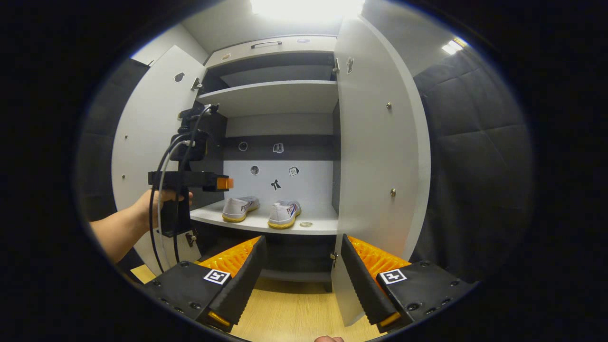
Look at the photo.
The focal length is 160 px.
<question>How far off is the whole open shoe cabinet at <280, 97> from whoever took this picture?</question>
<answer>Its depth is about 44.5 centimetres.</answer>
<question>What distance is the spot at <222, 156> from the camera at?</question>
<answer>Somewhere near 60.0 centimetres.</answer>
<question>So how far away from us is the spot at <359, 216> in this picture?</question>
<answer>20.5 centimetres from the camera.</answer>
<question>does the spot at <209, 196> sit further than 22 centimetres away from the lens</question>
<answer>yes</answer>
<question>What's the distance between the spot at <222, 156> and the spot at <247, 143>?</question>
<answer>Somewhere around 13.6 centimetres.</answer>
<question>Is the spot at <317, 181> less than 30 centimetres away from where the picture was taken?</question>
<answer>no</answer>
